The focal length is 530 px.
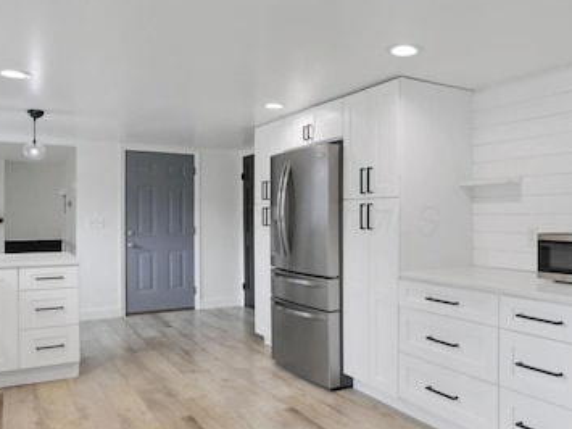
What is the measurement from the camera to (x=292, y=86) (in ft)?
11.4

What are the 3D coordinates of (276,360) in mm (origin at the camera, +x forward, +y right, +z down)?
(4226, -67, 1153)

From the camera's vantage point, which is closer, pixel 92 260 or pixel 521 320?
pixel 521 320

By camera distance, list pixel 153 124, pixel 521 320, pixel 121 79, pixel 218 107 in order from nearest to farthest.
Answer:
1. pixel 521 320
2. pixel 121 79
3. pixel 218 107
4. pixel 153 124

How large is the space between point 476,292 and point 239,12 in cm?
173

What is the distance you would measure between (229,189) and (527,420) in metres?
5.15

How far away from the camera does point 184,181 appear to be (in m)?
6.77

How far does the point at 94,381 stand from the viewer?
402 centimetres

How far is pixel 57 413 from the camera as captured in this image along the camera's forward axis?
3382 mm

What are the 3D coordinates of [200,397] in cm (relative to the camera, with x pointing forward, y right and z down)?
(356, -55, 120)

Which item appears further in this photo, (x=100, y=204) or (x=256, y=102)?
(x=100, y=204)

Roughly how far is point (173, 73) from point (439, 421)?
100 inches

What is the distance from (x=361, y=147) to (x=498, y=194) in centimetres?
93

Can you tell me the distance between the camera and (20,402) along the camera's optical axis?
11.8 ft

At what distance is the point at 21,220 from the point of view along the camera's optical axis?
924cm

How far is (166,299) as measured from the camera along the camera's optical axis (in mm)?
6688

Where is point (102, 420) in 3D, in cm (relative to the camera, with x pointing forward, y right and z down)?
(324, -107, 121)

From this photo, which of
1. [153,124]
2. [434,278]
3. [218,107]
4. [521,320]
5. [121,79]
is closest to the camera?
[521,320]

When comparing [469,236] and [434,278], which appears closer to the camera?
[434,278]

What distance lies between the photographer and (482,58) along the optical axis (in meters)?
2.80

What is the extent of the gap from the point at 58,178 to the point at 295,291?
690 centimetres

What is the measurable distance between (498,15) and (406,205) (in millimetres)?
1282

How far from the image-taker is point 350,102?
3591mm
